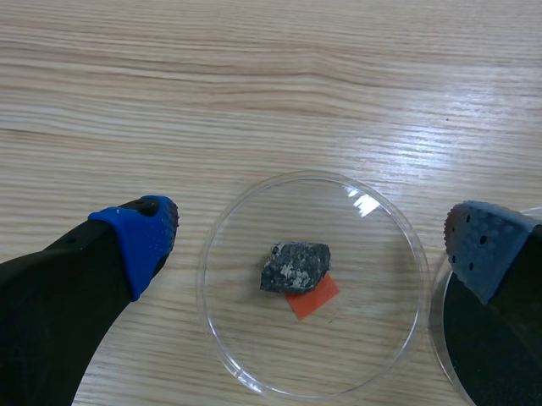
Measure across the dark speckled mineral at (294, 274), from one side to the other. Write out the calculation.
Actual size ≈ 2.1 cm
Edges: (293, 294), (297, 242)
Size in pixels = √((297 - 293)² + (294 - 242)²) = 52 px
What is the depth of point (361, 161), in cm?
14.9
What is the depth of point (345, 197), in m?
0.146
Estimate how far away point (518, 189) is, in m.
0.143
